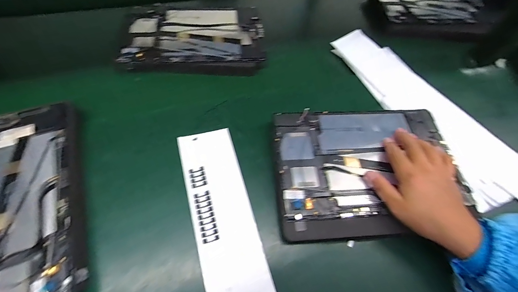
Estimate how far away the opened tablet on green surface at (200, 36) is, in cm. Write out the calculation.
Edge pixels: (120, 41), (262, 42)
Actual size: about 25.6 cm
Size in pixels = sqrt((262 - 120)^2 + (42 - 41)^2) = 142 px
Focal length: about 230 px
Distance from the camera = focal length * actual size / size in pixels = 230 * 25.6 / 142 = 41.5 cm
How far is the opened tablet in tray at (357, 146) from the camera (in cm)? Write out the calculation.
Edge pixels: (272, 151), (447, 151)
Actual size: about 23.6 cm
Size in pixels = 447 - 272 = 175 px
Distance from the camera = focal length * actual size / size in pixels = 230 * 23.6 / 175 = 31.0 cm
